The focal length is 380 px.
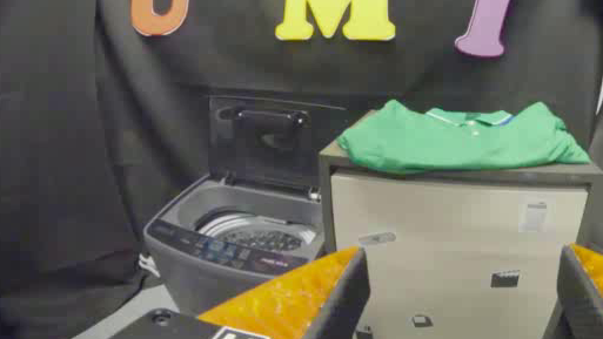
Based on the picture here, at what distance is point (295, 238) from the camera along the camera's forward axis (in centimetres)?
87.2

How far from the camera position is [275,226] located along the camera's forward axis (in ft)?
2.970

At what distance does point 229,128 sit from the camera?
89.7cm

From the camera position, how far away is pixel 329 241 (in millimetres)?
558

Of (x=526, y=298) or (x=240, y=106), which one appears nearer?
(x=526, y=298)

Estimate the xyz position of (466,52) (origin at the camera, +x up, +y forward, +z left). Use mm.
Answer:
(370, 914, -438)

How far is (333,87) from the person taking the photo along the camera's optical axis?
108.2 cm

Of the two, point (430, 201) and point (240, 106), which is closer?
point (430, 201)

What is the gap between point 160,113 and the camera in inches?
51.91

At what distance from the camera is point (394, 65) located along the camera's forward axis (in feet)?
3.277

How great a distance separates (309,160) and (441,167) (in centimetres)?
43.5

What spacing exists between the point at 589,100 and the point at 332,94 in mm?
742

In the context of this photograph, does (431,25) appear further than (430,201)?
Yes

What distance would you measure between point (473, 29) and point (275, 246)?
0.820m

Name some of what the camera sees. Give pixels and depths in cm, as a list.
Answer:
- folded green shirt (467, 139): 49.2 cm
- grey washing machine (227, 248): 70.4 cm
- pale cabinet (456, 290): 52.8 cm

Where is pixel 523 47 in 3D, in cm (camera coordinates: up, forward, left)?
(38.1, 84.4, -58.8)

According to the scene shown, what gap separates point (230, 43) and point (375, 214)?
0.878 m

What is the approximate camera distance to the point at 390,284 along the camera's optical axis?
1.848 ft
